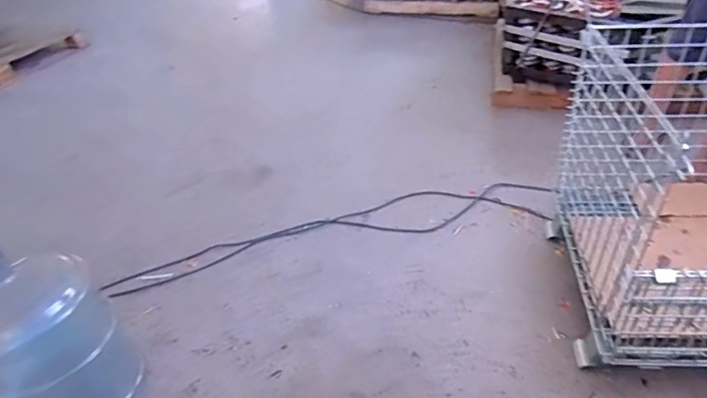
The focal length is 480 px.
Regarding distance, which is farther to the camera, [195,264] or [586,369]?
[195,264]

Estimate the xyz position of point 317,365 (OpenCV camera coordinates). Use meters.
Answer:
(-0.082, 0.404, 1.177)

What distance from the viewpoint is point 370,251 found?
4.803 feet

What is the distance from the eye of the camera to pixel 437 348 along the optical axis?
1160mm

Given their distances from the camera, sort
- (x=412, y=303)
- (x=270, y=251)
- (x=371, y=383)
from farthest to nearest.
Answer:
(x=270, y=251) → (x=412, y=303) → (x=371, y=383)

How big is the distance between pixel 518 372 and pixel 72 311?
0.940 m

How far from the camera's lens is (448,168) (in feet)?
6.165

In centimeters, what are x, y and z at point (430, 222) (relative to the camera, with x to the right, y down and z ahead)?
(25.0, 7.6, 151.7)

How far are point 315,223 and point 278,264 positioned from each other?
0.216 m

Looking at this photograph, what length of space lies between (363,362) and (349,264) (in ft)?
1.108

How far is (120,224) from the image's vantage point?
1720mm

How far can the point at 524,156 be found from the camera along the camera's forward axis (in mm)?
1968

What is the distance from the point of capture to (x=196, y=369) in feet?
3.972

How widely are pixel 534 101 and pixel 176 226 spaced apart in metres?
1.518

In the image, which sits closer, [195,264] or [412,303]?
[412,303]

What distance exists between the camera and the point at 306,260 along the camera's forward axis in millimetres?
1457

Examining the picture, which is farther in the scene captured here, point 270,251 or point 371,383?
point 270,251

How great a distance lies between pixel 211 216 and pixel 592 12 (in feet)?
5.266

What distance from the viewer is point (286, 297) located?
4.415ft

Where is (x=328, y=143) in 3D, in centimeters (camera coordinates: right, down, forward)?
(-9.4, -22.9, 201.4)

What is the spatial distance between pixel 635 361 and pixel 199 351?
1.019 m

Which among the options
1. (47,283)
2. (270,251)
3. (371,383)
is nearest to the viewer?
(47,283)

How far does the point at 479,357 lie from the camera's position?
1.128 meters
